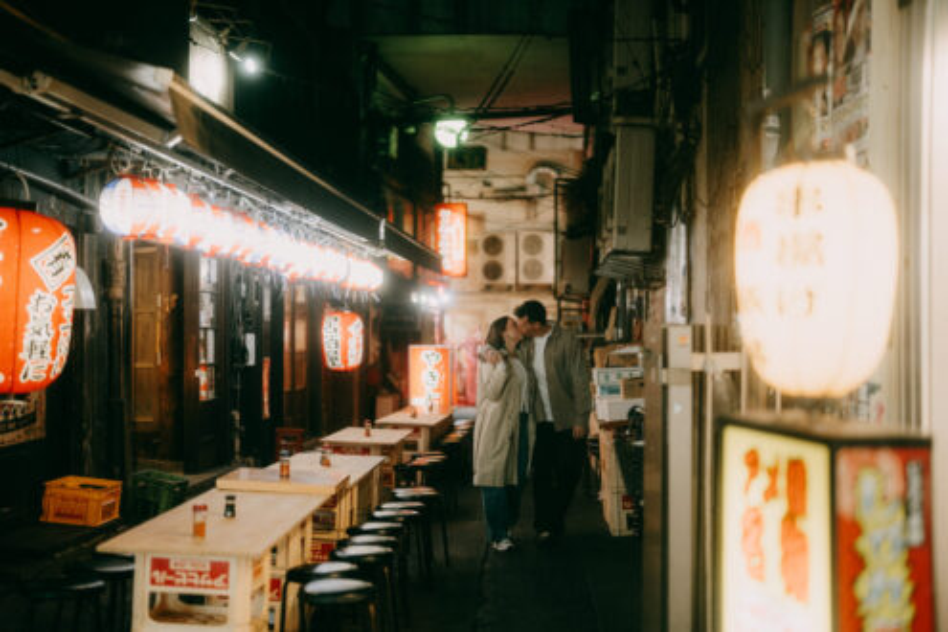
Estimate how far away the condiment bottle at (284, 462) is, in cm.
880.1
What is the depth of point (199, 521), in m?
6.363
